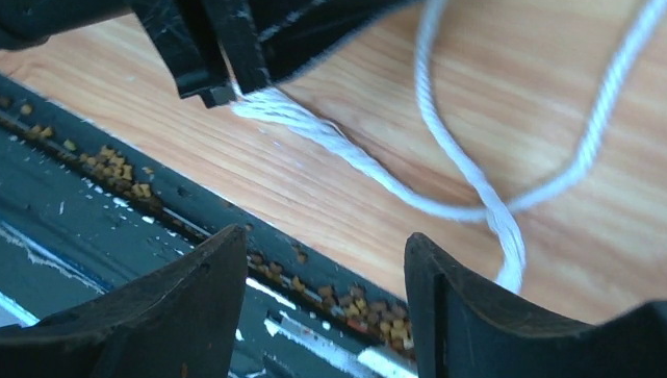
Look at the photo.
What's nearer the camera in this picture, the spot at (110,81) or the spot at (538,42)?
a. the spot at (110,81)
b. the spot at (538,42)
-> b
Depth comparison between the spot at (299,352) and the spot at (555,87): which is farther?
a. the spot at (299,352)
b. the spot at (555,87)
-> a
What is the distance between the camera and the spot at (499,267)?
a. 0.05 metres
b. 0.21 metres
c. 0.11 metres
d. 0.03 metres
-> b
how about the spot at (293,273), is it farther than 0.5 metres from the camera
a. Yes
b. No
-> b
